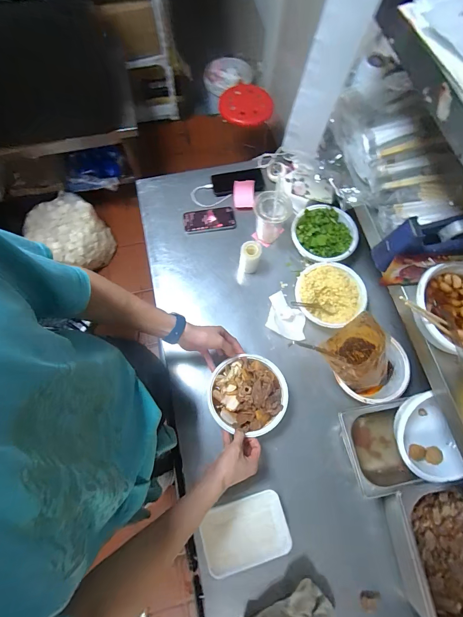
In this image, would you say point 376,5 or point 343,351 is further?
point 343,351

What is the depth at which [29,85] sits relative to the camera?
114.7cm

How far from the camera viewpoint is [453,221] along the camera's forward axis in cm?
52.4

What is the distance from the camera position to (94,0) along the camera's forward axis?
56.85 inches

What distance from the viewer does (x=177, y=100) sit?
6.865ft

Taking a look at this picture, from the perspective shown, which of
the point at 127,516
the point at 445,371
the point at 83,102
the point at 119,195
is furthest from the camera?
the point at 119,195

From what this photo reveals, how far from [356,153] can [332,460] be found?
688 millimetres

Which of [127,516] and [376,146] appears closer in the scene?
[127,516]

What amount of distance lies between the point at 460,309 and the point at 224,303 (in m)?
0.498

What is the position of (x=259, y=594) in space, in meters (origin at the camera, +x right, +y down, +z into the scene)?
(0.055, 0.564, 0.617)

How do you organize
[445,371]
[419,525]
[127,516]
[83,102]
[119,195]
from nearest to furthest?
[127,516] < [445,371] < [419,525] < [83,102] < [119,195]

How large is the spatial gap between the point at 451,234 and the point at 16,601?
684mm

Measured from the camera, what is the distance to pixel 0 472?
0.223 metres

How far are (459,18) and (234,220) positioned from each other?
22.71 inches

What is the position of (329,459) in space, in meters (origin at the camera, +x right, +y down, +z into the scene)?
(0.233, 0.361, 0.745)

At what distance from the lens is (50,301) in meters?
0.375

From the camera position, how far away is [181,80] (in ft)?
6.615

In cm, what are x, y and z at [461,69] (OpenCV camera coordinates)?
(29.0, -30.0, 39.4)

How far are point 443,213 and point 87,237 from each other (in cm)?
146.8

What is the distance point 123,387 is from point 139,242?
4.796ft

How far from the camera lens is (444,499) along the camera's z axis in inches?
24.87

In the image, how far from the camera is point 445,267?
0.532 m

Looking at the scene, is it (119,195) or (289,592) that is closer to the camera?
(289,592)
